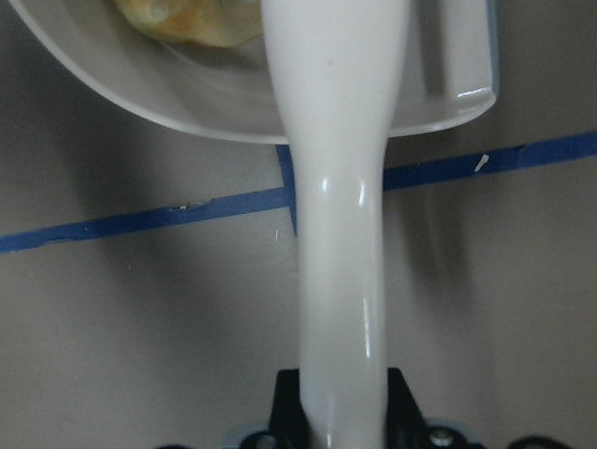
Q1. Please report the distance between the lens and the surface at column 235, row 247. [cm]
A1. Depth: 24.4 cm.

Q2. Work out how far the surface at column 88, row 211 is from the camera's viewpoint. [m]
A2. About 0.253 m.

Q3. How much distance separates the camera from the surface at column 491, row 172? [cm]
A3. 21.1 cm, roughly.

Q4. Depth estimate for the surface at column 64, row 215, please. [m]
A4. That's 0.256 m.

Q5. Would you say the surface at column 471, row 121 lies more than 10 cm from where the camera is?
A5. yes

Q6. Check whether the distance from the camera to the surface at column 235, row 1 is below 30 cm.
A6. yes

